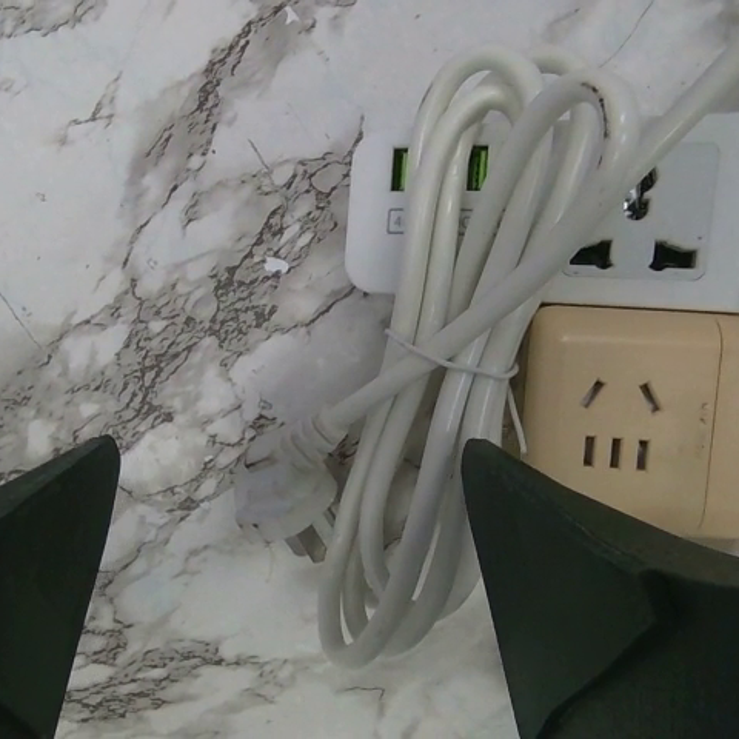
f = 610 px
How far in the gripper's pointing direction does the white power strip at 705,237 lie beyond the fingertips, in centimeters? 4.0 centimeters
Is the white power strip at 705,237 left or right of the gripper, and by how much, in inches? right: 4.1 inches
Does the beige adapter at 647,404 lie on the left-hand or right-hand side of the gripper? right
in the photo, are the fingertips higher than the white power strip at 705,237 no
